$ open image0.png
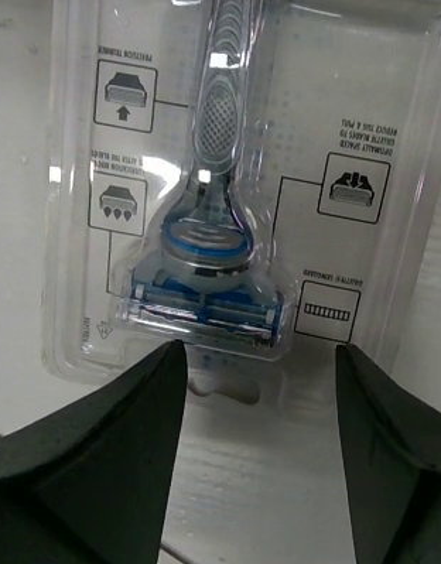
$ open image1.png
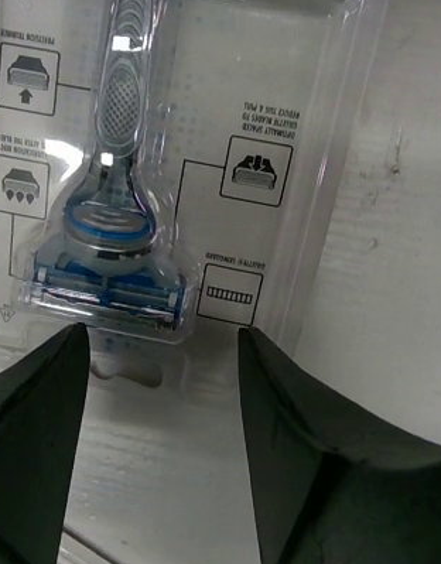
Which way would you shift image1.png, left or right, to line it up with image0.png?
right

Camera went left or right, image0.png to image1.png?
right

